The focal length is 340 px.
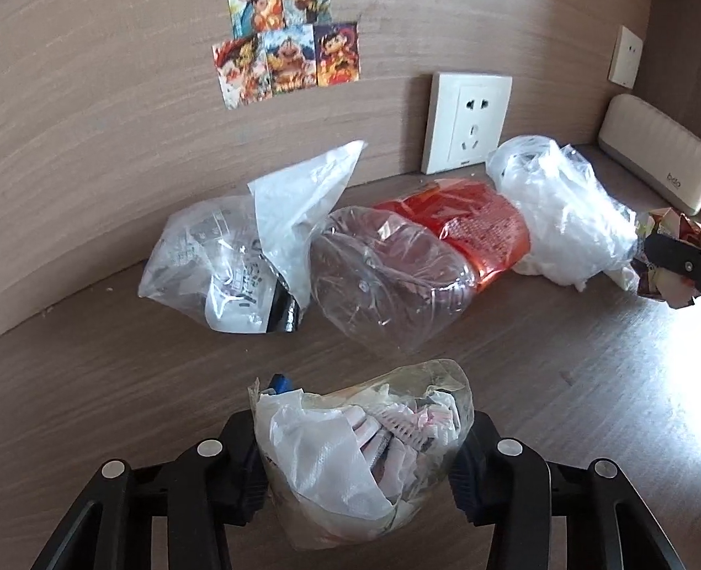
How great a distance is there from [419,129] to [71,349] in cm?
28.2

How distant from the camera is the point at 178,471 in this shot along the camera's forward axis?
0.062 meters

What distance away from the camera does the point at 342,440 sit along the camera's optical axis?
0.070 m

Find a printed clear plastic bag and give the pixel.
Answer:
(227, 270)

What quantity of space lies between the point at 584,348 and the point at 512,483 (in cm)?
12.9

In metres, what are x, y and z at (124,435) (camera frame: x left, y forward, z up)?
(0.106, 0.122, -0.068)

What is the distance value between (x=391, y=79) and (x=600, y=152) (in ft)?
1.110

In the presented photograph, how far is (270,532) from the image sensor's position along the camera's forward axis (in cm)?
10.0

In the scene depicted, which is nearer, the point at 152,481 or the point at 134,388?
the point at 152,481

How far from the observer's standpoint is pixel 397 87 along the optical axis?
20.2 centimetres

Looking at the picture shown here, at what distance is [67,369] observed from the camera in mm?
143

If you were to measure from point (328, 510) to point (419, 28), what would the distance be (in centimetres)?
24.8

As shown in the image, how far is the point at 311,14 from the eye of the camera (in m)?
0.144

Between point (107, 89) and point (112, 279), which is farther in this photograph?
point (112, 279)

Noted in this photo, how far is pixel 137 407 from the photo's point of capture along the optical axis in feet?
0.434

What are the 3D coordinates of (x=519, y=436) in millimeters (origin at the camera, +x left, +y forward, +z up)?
(-73, 123, -65)

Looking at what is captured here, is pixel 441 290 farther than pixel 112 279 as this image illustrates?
No

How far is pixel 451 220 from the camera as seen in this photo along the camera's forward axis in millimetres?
148
